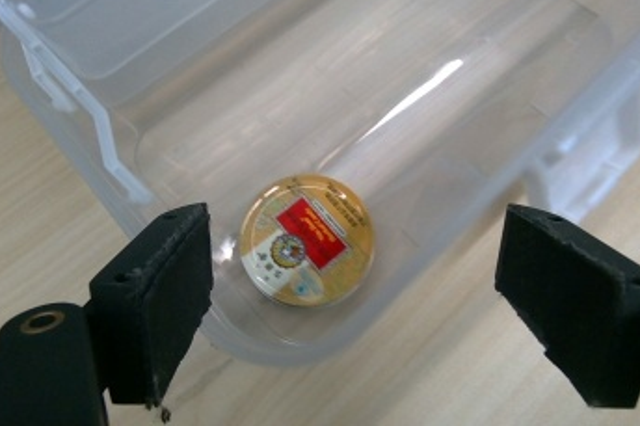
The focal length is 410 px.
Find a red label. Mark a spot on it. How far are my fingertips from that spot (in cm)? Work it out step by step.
Where the fingertips would meet: at (354, 229), depth ≈ 11.4 cm
Red label: at (307, 239), depth ≈ 20.8 cm
Forward = object depth − fingertip depth = 20.8 − 11.4 = 9.4 cm
Right of the fingertips ≈ -1.6 cm
Down from the fingertips ≈ 1.1 cm
Straight-line distance = √(forward² + right² + down²) = √(9.4² + (-1.6)² + 1.1²) = 9.6 cm
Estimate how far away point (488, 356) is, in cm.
21.2
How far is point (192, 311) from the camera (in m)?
0.09
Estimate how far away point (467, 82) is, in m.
0.27
